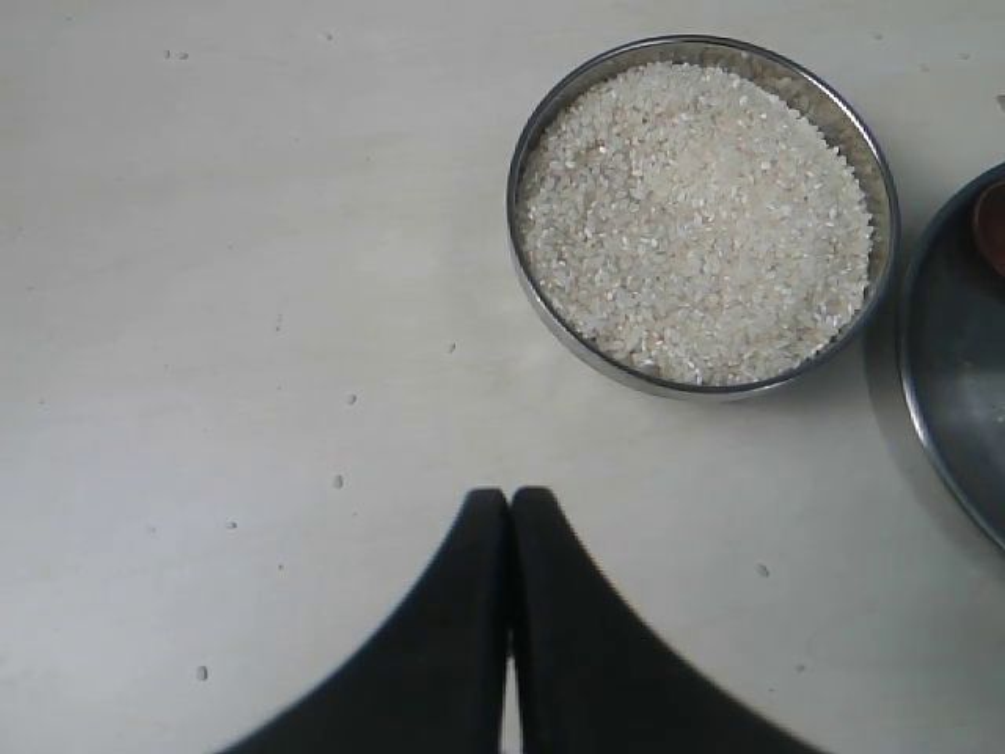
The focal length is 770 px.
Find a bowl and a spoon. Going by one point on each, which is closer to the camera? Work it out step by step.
Bowl: pixel (773, 71), depth ~ 29.5 cm
Spoon: pixel (990, 211), depth ~ 33.2 cm
Comparison: 29.5 < 33.2
Closer: bowl
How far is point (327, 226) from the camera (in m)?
0.34
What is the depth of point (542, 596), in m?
0.09
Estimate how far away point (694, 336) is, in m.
0.27
